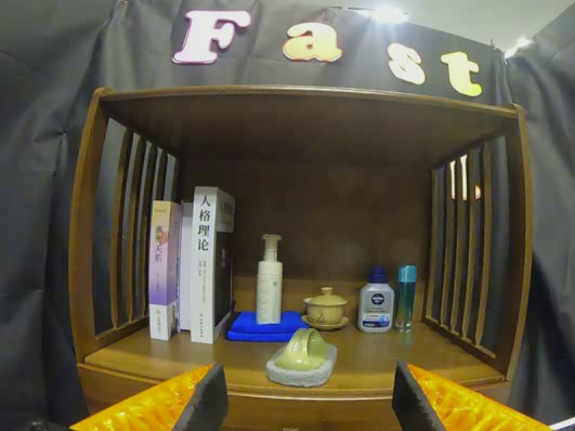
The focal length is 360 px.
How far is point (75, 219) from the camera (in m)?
0.353
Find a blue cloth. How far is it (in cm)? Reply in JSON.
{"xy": [247, 331], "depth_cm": 53.8}
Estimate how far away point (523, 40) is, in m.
1.382
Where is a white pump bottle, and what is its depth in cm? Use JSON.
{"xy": [271, 270], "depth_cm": 60.8}
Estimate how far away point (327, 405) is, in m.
0.350
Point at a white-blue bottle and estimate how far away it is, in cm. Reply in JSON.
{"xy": [377, 294], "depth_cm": 61.9}
